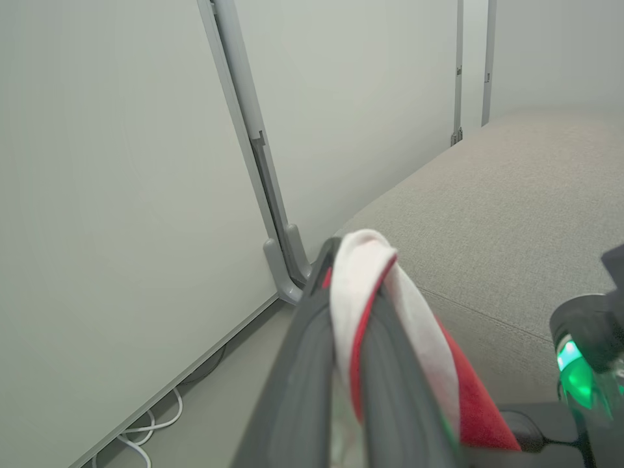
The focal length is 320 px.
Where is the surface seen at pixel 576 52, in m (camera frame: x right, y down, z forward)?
(0.926, -0.639, 0.954)

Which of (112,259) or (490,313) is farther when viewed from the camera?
(112,259)

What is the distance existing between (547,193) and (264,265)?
658 millimetres

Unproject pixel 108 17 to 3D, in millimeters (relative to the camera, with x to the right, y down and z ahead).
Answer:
(-313, -333, 502)

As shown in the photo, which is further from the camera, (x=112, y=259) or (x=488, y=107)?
(x=488, y=107)

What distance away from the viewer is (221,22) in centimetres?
62.5

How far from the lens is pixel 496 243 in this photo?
0.439 metres

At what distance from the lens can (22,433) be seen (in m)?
0.555

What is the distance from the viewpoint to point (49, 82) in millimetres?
478

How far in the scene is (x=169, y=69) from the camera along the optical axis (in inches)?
22.91

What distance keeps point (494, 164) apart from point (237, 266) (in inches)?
25.14

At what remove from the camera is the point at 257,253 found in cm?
82.7

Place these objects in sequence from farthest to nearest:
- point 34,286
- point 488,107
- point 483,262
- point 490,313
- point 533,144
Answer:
point 488,107, point 533,144, point 34,286, point 483,262, point 490,313

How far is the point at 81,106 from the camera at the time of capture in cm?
51.1

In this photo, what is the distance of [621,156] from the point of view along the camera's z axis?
1.884 feet

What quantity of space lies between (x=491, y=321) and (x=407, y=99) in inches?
38.13

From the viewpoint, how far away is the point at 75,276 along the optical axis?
1.845 feet

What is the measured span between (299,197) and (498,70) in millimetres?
1059

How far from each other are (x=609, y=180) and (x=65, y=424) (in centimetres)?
107.8

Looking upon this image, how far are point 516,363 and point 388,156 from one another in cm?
89.9

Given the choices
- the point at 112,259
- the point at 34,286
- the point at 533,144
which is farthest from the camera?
the point at 533,144

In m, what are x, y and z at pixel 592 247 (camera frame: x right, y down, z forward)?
(0.385, 0.020, 0.384)

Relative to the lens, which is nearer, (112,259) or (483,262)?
(483,262)
